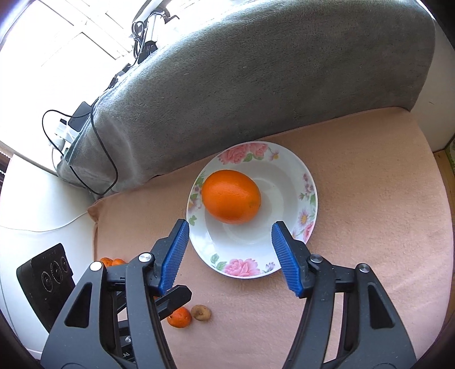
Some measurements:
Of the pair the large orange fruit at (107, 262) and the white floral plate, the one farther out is the large orange fruit.
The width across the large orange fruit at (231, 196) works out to 7.3 centimeters.
